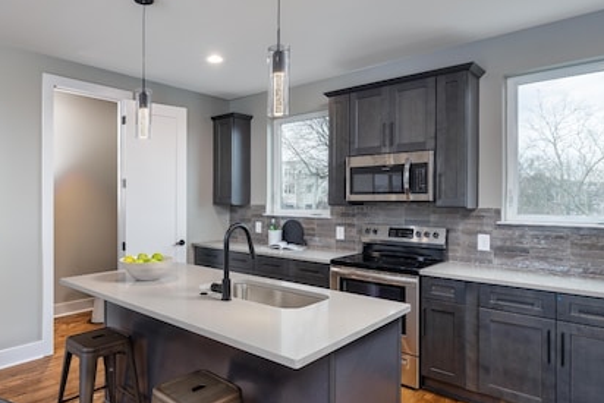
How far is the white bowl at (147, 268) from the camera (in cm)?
250.8
